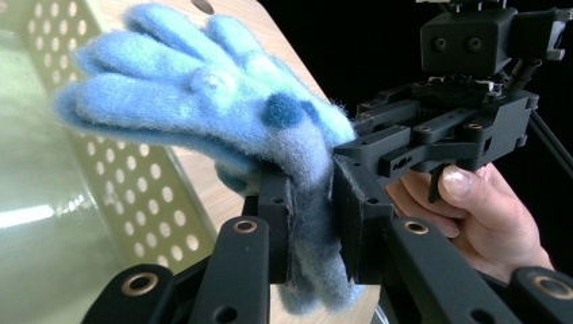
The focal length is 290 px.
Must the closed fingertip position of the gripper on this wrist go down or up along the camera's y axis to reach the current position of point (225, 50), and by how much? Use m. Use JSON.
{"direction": "up", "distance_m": 0.047}

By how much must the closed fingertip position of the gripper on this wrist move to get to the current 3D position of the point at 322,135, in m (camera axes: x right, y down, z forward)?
(0.002, -0.016, -0.009)

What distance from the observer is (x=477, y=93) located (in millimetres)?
154

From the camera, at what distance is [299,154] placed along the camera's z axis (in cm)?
9.3

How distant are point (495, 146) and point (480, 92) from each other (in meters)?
0.03

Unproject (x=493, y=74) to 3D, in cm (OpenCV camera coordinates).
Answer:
(11.9, -5.0, 16.6)

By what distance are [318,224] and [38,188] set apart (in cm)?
18.2

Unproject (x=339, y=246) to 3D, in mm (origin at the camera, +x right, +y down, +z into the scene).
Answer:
(18, 29, 98)

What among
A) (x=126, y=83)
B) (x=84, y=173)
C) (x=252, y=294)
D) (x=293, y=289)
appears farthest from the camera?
(x=84, y=173)

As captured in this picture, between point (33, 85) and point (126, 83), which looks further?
point (33, 85)

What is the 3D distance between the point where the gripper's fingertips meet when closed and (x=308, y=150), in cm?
2.1

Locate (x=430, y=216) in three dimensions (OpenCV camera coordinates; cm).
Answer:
(9.6, 3.7, 19.2)

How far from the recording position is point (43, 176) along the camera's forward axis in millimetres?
184

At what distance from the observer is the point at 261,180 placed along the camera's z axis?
91mm

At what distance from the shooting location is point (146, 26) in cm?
9.2

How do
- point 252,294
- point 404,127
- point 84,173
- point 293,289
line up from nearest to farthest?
point 252,294 < point 293,289 < point 404,127 < point 84,173

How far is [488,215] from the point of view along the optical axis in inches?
6.65

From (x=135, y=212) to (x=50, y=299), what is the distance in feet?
0.20

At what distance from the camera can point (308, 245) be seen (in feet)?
0.32

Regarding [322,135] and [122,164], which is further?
[122,164]

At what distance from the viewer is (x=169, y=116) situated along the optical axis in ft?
0.29

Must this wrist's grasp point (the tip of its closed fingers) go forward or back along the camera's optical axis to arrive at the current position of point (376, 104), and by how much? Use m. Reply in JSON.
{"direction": "forward", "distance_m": 0.064}

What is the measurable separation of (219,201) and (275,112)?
0.656 feet

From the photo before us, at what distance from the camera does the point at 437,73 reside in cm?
19.1

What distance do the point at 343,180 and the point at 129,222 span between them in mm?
152

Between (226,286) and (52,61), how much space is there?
231 mm

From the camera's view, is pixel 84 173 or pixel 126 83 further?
pixel 84 173
